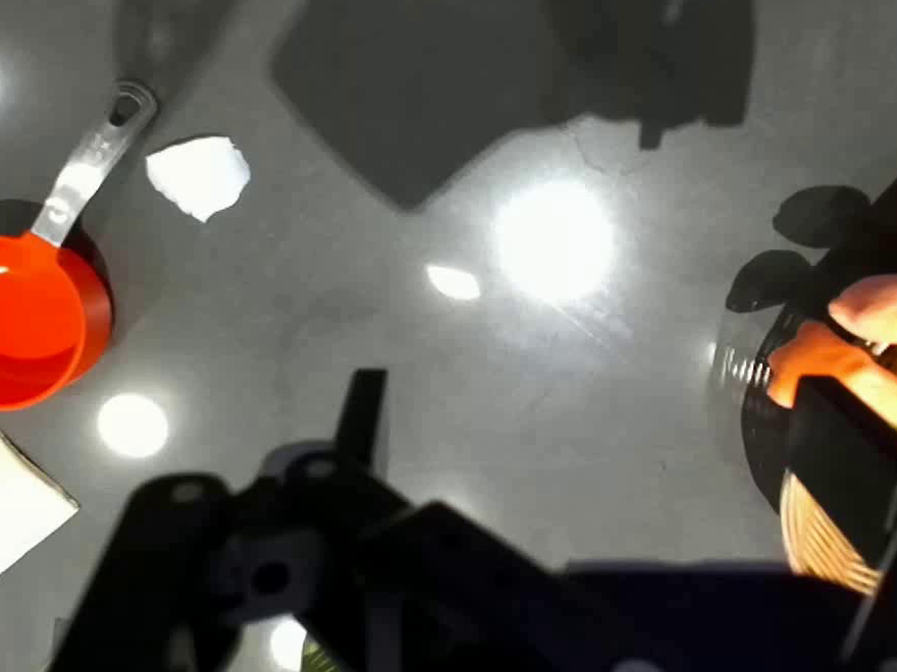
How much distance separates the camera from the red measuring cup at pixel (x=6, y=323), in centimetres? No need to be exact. Its depth is about 36 cm.
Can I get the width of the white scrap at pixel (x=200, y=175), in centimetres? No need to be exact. Close to 4 cm.
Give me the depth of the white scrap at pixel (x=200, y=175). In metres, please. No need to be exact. Maybe 0.33 m.
